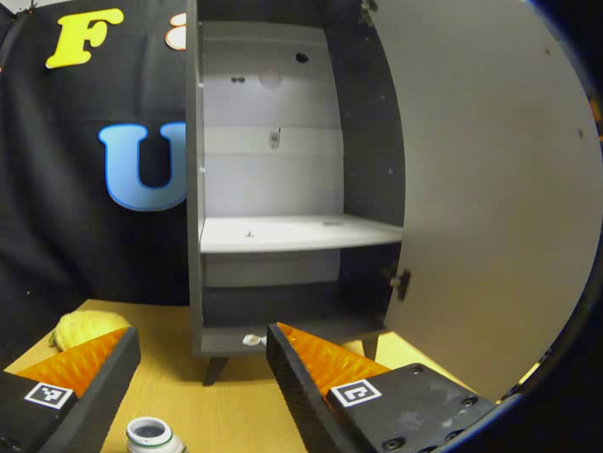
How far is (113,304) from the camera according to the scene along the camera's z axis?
691mm

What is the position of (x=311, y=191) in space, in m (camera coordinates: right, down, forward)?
(0.028, -0.098, 0.699)

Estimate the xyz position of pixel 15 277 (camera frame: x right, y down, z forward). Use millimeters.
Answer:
(-909, 245, 531)

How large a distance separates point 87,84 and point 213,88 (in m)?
0.471

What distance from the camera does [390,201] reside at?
0.524m

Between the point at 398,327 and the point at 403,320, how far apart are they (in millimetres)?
20

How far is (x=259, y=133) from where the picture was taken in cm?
62.4

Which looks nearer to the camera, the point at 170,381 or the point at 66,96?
the point at 170,381

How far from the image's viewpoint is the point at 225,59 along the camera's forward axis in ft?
1.858

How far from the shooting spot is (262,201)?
65.9 cm

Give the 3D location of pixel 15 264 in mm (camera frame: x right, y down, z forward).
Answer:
(-897, 188, 528)

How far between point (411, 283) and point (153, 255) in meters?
0.706

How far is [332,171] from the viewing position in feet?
2.329

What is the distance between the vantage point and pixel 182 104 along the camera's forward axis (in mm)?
718

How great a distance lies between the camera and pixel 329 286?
2.290ft

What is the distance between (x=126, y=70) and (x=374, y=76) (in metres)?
0.758

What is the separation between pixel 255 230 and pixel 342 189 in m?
0.337

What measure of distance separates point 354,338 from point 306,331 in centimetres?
9.2

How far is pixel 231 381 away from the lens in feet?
1.543

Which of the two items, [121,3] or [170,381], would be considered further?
[121,3]
